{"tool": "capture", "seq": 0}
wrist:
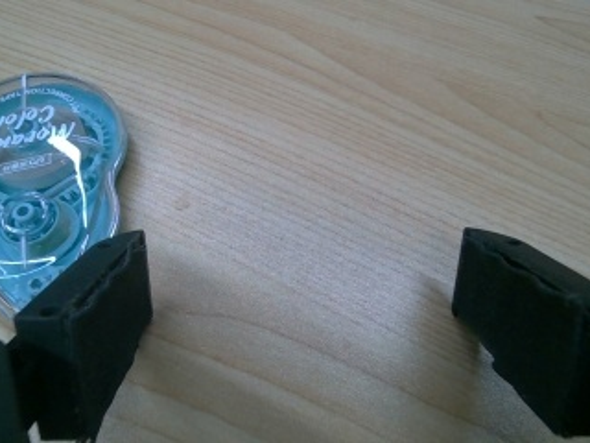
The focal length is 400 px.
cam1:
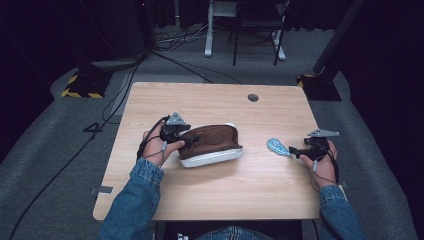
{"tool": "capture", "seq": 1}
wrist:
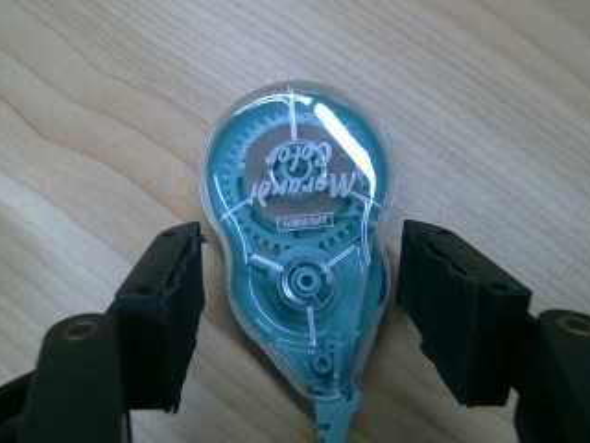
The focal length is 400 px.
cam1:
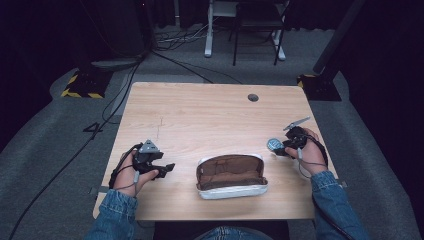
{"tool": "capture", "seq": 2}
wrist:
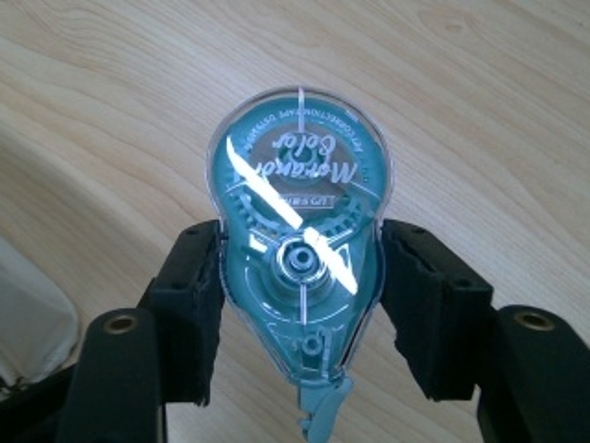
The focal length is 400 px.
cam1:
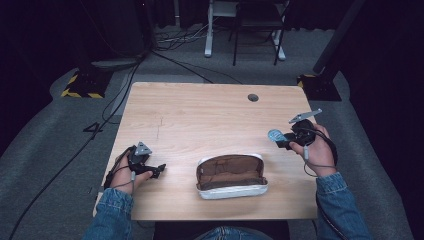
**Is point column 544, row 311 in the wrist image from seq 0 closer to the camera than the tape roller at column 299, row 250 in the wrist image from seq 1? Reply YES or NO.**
YES.

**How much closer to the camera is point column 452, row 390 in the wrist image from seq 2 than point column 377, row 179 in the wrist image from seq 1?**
2.8 centimetres.

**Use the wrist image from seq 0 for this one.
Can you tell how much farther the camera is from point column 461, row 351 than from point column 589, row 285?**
Roughly 3.2 centimetres.

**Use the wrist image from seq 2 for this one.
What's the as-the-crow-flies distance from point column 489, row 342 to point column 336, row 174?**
Roughly 4.7 centimetres.

